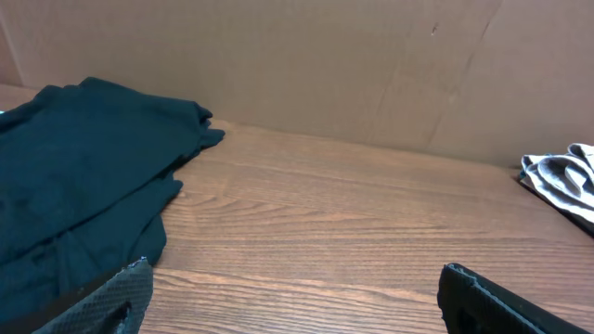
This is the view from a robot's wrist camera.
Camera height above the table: 24.5cm
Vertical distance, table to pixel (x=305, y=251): 0.0cm
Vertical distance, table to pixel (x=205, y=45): 13.8cm
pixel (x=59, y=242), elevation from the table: 2.5cm
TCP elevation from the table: 16.9cm
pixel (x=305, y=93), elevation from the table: 8.4cm
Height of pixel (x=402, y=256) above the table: 0.0cm
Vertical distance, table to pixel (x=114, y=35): 12.4cm
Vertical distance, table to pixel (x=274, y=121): 1.6cm
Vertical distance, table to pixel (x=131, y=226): 2.2cm
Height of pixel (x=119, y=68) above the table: 7.0cm
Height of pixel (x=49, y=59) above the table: 6.4cm
